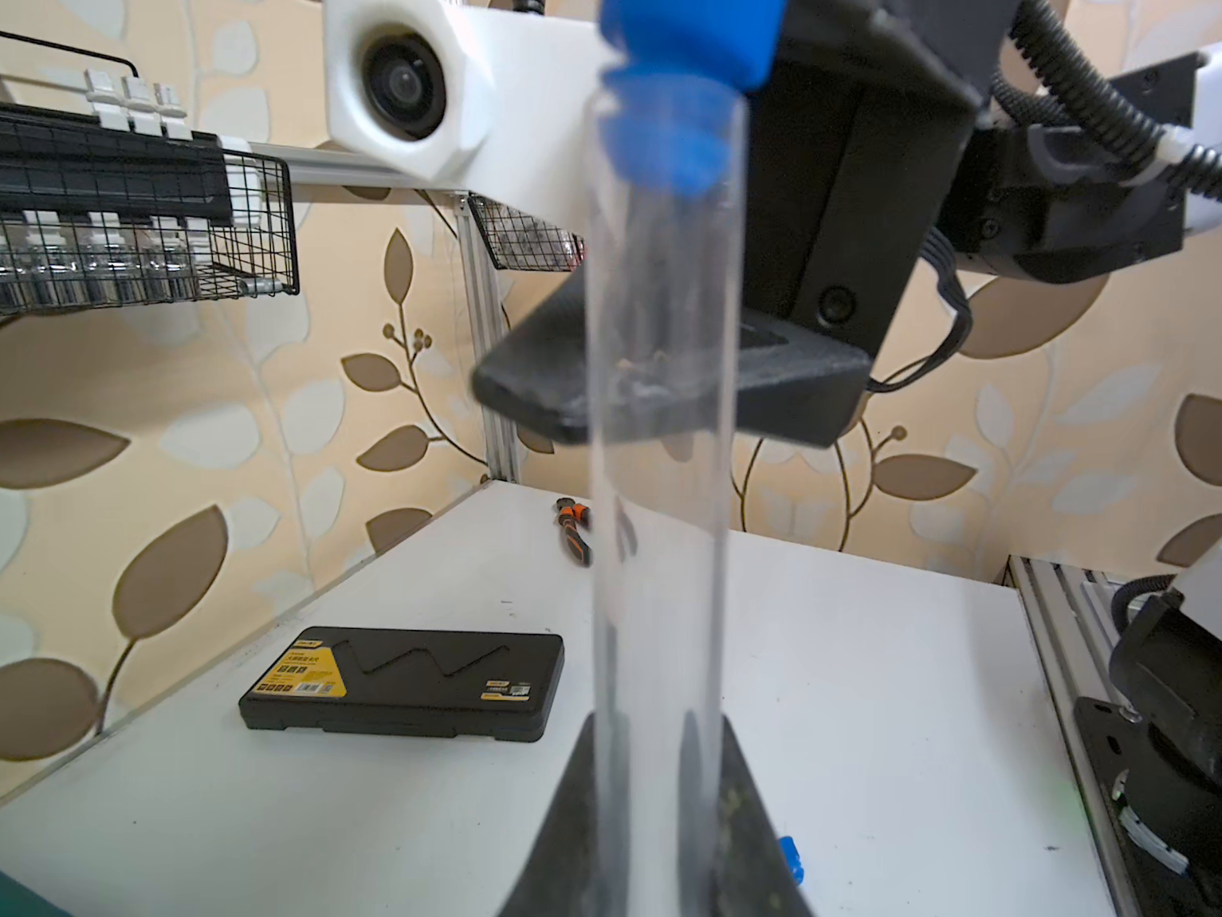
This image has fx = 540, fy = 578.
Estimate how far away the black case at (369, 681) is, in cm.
44.7
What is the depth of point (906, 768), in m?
0.389
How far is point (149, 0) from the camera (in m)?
0.422
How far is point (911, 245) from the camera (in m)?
0.116
